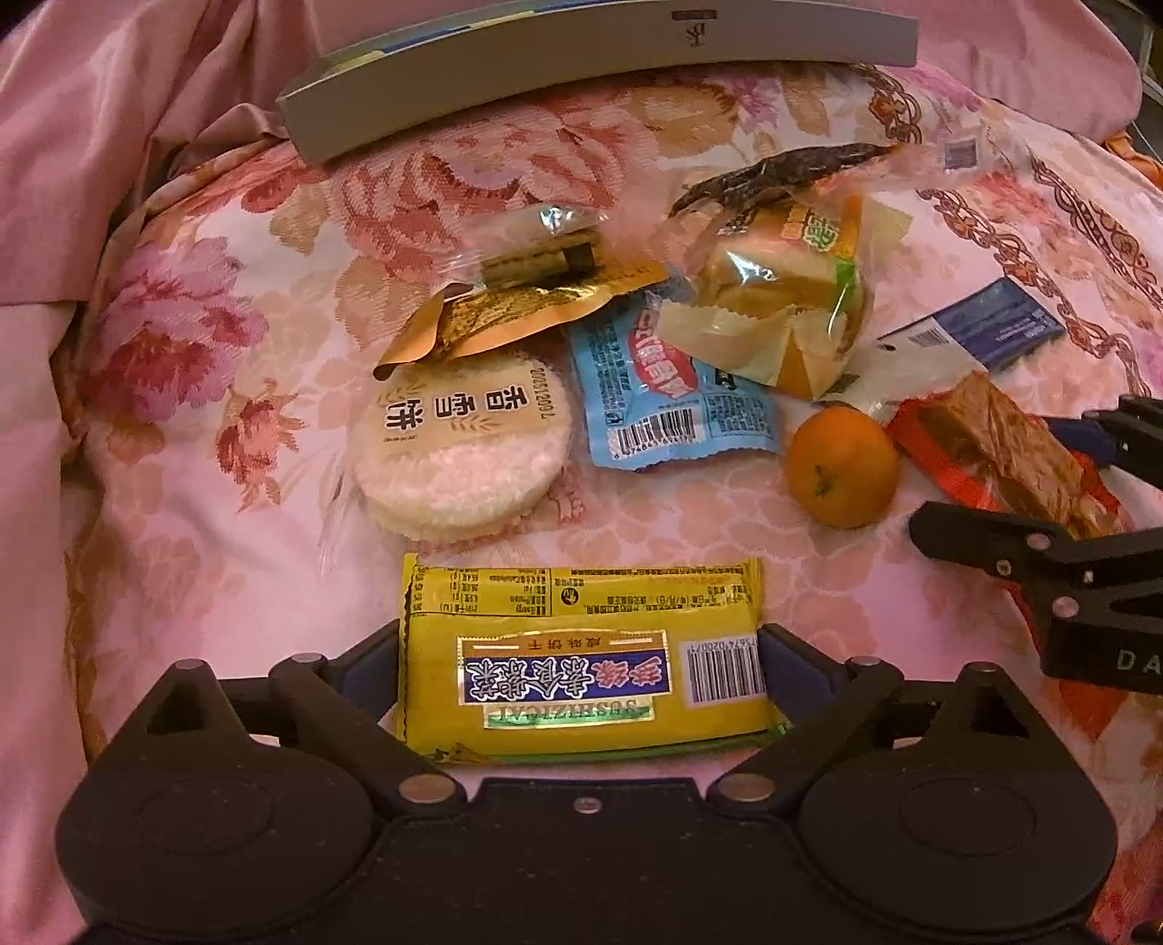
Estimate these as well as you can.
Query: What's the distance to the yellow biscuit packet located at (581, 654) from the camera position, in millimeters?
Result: 128 mm.
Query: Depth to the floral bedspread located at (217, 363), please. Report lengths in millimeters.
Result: 195 mm.
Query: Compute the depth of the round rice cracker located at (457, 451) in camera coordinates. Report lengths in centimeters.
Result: 15.8 cm.
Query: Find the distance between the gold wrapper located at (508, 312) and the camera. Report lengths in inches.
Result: 7.0 in.
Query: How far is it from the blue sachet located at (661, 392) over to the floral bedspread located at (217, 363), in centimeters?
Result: 19.1 cm.
